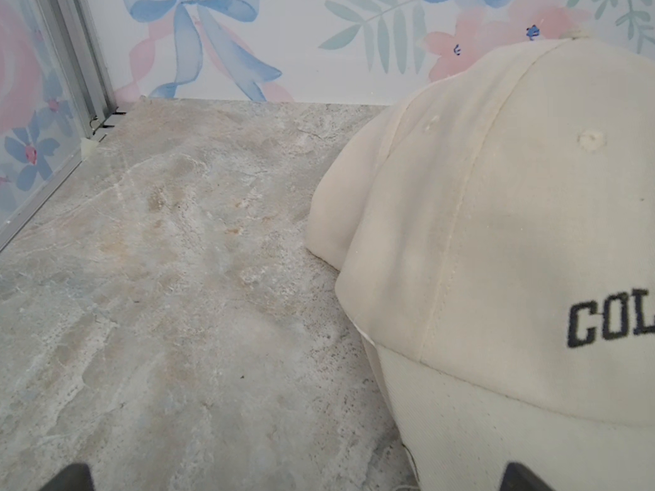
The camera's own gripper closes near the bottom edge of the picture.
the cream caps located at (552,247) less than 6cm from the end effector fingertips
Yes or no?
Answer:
no
